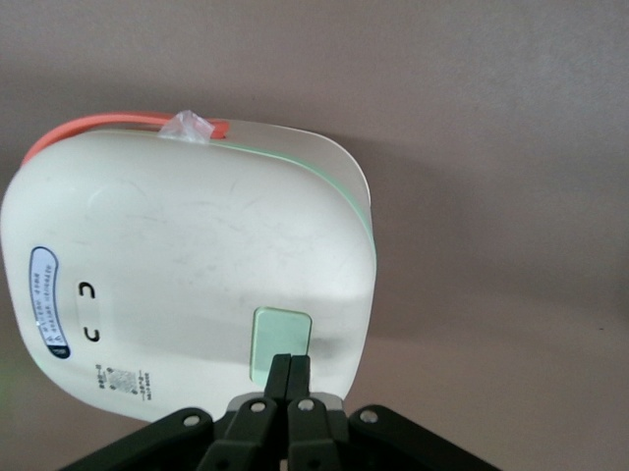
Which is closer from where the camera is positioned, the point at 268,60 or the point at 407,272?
the point at 268,60

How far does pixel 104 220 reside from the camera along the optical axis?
161mm

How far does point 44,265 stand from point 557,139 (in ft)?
1.142

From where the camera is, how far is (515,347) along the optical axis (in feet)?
1.198

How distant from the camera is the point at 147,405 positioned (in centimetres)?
19.8

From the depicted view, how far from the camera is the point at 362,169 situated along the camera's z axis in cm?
32.4

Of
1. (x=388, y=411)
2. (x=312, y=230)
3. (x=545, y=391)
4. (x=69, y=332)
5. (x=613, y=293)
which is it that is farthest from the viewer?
(x=545, y=391)

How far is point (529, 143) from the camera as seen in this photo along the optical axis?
298mm

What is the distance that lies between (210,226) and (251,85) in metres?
0.196

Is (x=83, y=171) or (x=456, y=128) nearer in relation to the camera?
(x=83, y=171)

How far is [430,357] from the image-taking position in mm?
382

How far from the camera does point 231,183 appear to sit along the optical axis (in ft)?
0.516

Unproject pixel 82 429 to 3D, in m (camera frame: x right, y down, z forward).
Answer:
(-0.316, 0.258, 0.500)

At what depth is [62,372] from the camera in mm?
197

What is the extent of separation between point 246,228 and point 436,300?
25.5 cm

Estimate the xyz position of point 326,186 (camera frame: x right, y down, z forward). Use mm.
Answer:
(3, -22, 168)

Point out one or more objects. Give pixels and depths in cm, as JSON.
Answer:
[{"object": "button", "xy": [280, 341], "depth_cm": 17.2}, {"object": "dark-and-white oval label", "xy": [47, 299], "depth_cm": 17.9}, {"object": "rice cooker", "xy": [186, 266], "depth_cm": 16.4}]

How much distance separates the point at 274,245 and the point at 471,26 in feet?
0.776
